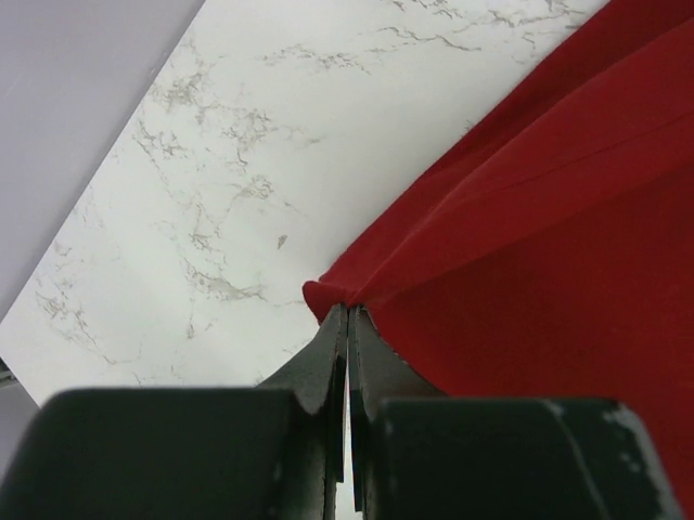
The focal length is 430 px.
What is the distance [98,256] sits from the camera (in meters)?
0.367

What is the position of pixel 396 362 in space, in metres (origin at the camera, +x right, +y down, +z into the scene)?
(0.009, 0.022, 0.094)

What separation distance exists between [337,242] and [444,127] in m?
0.105

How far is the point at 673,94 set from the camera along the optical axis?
0.197 meters

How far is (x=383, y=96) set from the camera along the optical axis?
287 millimetres

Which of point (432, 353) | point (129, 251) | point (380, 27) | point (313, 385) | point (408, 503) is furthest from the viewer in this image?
point (129, 251)

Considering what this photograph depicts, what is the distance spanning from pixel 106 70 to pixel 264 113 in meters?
0.118

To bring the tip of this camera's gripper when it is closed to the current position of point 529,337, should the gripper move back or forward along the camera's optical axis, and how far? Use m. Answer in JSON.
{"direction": "forward", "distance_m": 0.092}

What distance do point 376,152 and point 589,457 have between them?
0.901ft

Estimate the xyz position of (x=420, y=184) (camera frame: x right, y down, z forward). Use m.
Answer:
(0.044, -0.050, 0.278)

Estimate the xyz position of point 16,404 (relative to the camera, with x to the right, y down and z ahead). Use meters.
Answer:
(-0.346, 0.147, 0.432)

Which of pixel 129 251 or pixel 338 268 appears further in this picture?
pixel 129 251

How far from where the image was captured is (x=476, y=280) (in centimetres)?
24.6

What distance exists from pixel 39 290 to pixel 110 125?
0.567 ft

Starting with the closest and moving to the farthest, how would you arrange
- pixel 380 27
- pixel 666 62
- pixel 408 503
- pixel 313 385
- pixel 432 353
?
pixel 408 503 < pixel 313 385 < pixel 666 62 < pixel 432 353 < pixel 380 27

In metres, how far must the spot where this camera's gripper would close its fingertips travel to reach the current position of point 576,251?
0.146

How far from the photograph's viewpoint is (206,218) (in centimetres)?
33.3

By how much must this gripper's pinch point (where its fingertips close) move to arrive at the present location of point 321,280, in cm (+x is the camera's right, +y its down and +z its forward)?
(-2.1, -0.5, 15.5)

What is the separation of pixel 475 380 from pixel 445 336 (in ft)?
0.104

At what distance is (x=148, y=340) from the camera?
35.6 cm

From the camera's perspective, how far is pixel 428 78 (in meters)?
0.278

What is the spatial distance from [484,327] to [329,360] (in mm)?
176

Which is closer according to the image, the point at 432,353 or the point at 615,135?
the point at 615,135

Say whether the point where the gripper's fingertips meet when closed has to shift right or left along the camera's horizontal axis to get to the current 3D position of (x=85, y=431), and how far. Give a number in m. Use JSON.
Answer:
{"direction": "left", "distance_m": 0.019}

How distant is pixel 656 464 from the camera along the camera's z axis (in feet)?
0.103

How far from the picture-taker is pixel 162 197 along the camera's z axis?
0.344 m
